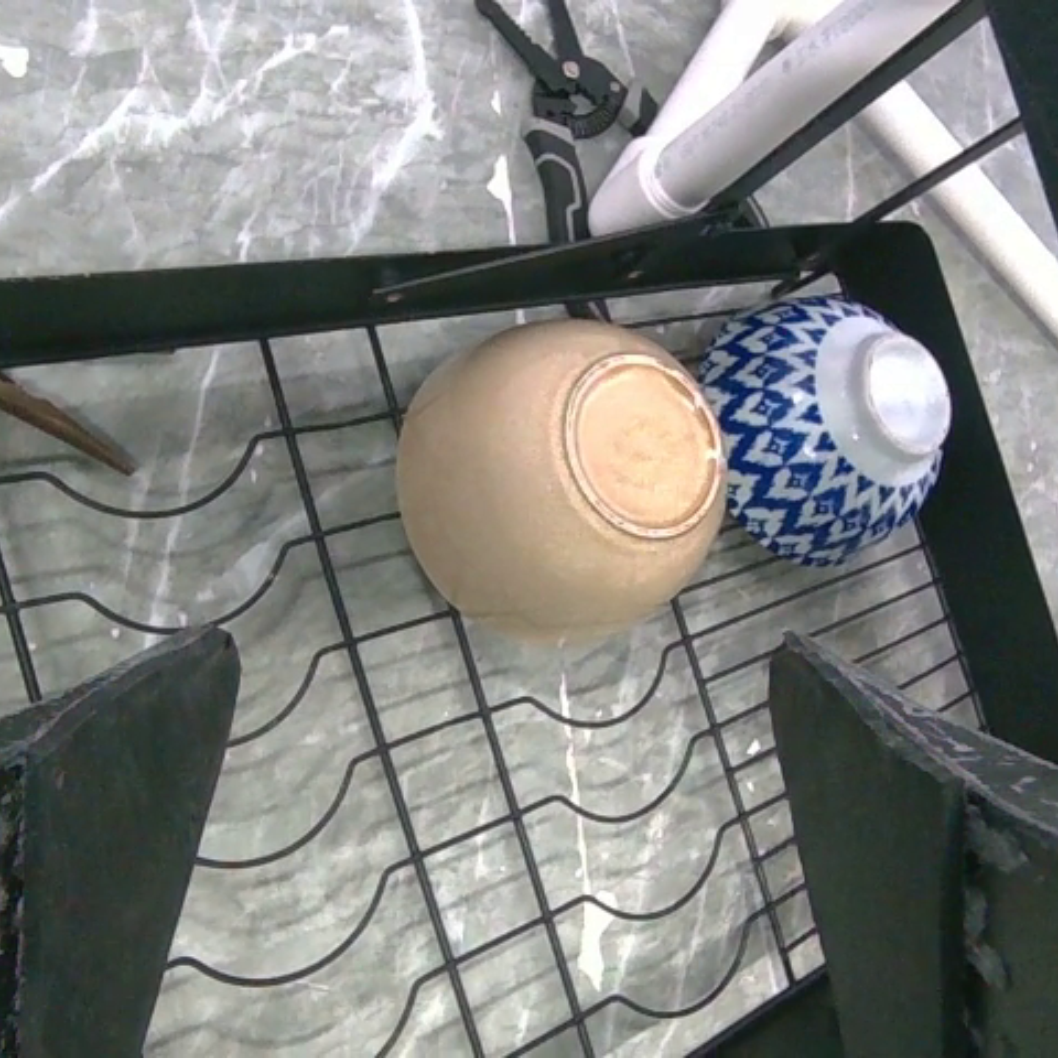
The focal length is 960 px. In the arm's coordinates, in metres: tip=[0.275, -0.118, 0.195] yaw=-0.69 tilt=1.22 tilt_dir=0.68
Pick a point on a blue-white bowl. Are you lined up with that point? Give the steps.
Blue-white bowl: at (823, 384)
Going straight down, the gripper lands at: (240, 722)
Error right in the image ≈ 0.186 m
Error up in the image ≈ 0.130 m
Image right, in the arm's axes = (cos(yaw), sin(yaw)) = (cos(-0.69), sin(-0.69)) = (0.771, -0.637)
Image up, in the arm's axes = (-sin(yaw), cos(yaw)) = (0.637, 0.771)
Move = error right × image right + error up × image up = 0.186 × (0.771, -0.637) + 0.130 × (0.637, 0.771) = (0.226, -0.018) m
Goal = tip + move = (0.275, -0.118) + (0.226, -0.018) = (0.501, -0.136) m
Distance to move = √(0.226² + (-0.018)²) = 0.227 m
Lined up (within 0.02 m)? 0.227 ≥ 0.02, so no
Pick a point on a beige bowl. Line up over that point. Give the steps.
Beige bowl: at (563, 435)
Going straight down, the gripper lands at: (240, 722)
Error right in the image ≈ 0.065 m
Error up in the image ≈ 0.080 m
Image right, in the arm's axes = (cos(yaw), sin(yaw)) = (cos(-0.69), sin(-0.69)) = (0.771, -0.637)
Image up, in the arm's axes = (-sin(yaw), cos(yaw)) = (0.637, 0.771)
Move = error right × image right + error up × image up = 0.065 × (0.771, -0.637) + 0.080 × (0.637, 0.771) = (0.101, 0.020) m
Goal = tip + move = (0.275, -0.118) + (0.101, 0.020) = (0.376, -0.098) m
Distance to move = √(0.101² + 0.020²) = 0.103 m
Lined up before moving (within 0.02 m)? 0.103 ≥ 0.02, so no
